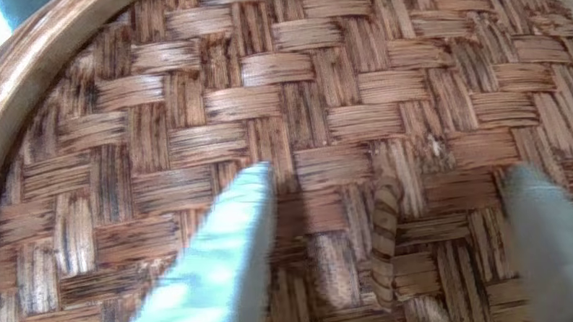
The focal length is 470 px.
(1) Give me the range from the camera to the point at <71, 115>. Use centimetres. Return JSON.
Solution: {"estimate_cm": 17.2}
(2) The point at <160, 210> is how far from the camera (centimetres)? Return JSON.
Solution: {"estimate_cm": 15.6}
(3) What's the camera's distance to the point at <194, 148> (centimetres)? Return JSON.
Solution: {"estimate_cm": 16.2}
